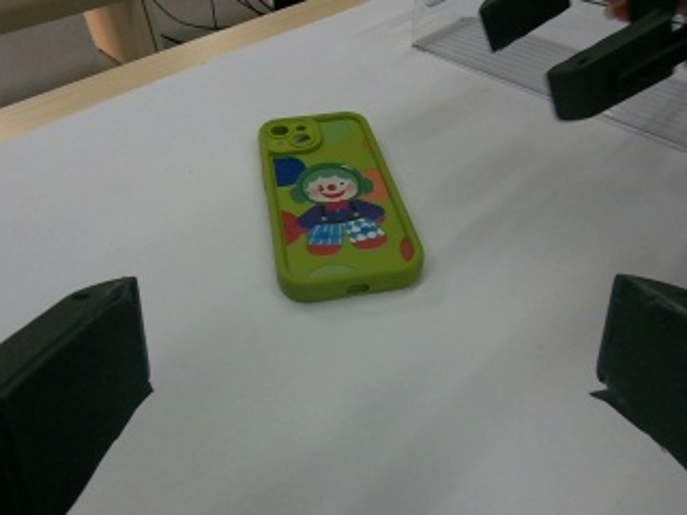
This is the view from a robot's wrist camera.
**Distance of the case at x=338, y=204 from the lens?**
approximately 26.8 centimetres

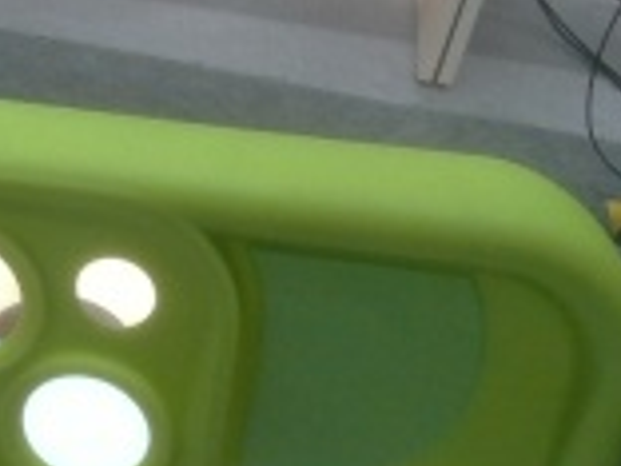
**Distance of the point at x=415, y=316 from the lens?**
approximately 8.1 centimetres

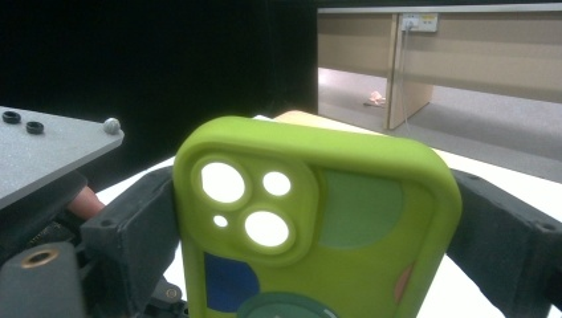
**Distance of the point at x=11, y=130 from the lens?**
approximately 8.7 centimetres

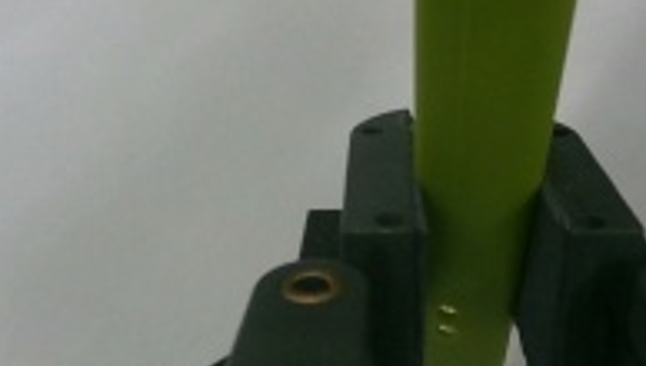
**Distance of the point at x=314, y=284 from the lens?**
approximately 7.6 centimetres

